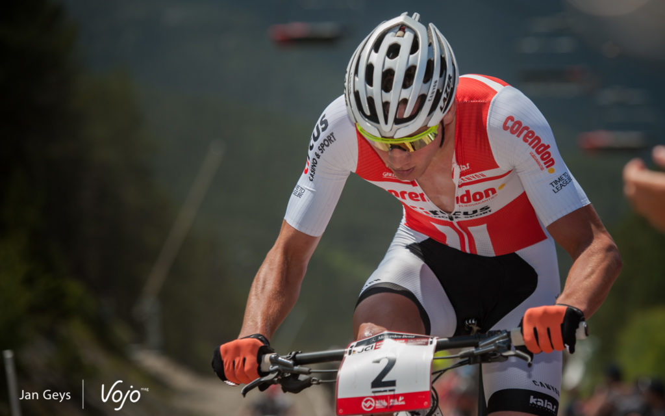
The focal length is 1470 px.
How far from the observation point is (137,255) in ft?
224

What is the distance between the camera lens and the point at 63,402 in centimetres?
2002

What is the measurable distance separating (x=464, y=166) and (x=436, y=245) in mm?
690

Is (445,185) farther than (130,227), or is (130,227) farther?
(130,227)

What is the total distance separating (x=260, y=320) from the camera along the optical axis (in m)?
5.30

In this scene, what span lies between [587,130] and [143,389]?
4412 cm

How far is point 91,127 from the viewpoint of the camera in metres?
65.9

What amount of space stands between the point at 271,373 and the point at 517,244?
1523mm

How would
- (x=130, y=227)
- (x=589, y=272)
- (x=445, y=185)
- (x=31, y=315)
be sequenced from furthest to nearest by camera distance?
(x=130, y=227) > (x=31, y=315) > (x=445, y=185) > (x=589, y=272)

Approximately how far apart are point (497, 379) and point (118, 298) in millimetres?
58826

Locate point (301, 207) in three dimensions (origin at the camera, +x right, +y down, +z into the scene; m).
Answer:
(-0.12, 0.00, 5.79)

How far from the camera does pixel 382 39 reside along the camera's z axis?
5.16 m

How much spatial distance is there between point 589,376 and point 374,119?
53.9 metres

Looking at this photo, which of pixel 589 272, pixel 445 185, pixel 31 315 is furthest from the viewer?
pixel 31 315

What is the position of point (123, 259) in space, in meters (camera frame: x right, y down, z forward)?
(-9.21, 2.28, 65.00)

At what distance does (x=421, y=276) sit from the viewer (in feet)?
19.0

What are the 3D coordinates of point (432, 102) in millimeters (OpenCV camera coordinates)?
(336, -354, 4941)

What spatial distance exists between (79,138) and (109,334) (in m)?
15.4

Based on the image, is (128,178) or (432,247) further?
(128,178)

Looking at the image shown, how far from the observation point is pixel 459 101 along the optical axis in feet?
18.0

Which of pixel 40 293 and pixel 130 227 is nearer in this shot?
pixel 40 293

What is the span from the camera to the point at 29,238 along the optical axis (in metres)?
29.7

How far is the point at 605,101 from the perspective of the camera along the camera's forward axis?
48906 mm
